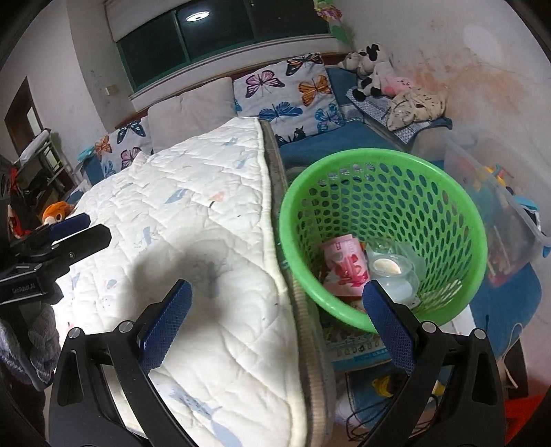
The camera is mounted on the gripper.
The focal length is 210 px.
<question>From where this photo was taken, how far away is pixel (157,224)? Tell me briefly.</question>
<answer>30.5 centimetres or so.</answer>
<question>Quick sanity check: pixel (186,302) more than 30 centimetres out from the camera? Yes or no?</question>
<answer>No</answer>
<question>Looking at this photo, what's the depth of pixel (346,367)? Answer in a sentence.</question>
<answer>It's 30.7 centimetres away.</answer>
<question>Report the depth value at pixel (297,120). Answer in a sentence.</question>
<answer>I'd estimate 106.5 centimetres.</answer>
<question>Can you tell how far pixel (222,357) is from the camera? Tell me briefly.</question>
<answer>15.1 centimetres or so.</answer>
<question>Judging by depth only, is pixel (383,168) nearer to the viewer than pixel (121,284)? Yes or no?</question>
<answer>No</answer>
